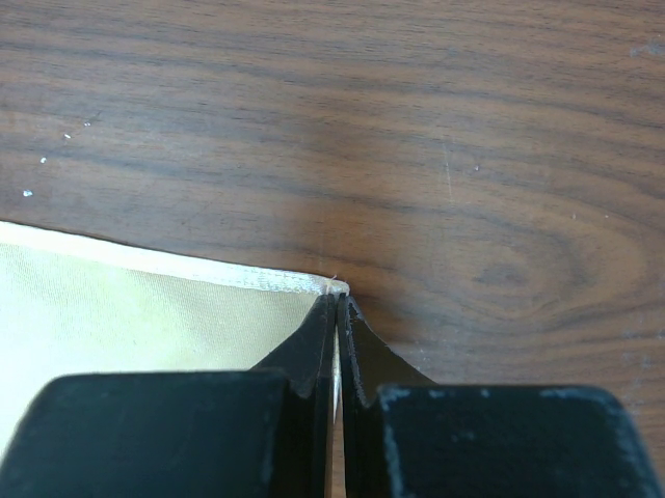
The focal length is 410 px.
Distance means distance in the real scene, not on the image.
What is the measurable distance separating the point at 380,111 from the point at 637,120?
0.288 feet

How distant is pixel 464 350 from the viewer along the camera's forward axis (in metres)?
0.16

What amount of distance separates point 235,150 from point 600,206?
0.13 m

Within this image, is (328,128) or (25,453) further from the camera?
(328,128)

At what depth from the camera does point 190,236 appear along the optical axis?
0.15 metres

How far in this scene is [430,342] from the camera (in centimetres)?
15.8

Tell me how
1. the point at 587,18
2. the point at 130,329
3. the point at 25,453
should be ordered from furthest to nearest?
the point at 130,329
the point at 587,18
the point at 25,453

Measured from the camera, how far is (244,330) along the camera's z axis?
6.15 inches

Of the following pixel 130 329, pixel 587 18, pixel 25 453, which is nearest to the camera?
pixel 25 453

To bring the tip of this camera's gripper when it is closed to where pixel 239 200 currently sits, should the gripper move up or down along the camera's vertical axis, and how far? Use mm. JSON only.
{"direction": "up", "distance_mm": 38}

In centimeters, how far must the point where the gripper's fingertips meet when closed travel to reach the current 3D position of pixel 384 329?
2.2

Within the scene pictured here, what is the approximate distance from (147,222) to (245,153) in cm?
4.5

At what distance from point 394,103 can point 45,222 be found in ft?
0.44

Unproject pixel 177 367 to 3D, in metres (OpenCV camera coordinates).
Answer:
(-0.064, 0.044, 0.160)

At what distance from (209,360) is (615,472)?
150mm

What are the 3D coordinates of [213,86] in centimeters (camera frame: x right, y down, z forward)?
(-4.3, -5.7, 13.7)

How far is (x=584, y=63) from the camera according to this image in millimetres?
134

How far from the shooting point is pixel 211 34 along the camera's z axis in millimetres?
134

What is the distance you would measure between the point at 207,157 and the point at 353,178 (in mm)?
52

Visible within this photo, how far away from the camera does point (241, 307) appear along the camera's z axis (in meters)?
0.15

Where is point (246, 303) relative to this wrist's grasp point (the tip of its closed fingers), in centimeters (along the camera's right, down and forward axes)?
(-3.4, 0.0, 0.5)

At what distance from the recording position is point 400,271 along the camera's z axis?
152 millimetres

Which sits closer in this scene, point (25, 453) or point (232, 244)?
point (25, 453)

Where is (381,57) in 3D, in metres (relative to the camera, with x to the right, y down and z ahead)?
(0.014, -0.066, 0.135)

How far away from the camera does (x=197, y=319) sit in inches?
6.12

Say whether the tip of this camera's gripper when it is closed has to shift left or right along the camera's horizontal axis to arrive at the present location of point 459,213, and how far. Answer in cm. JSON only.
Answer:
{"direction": "right", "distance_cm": 4.4}
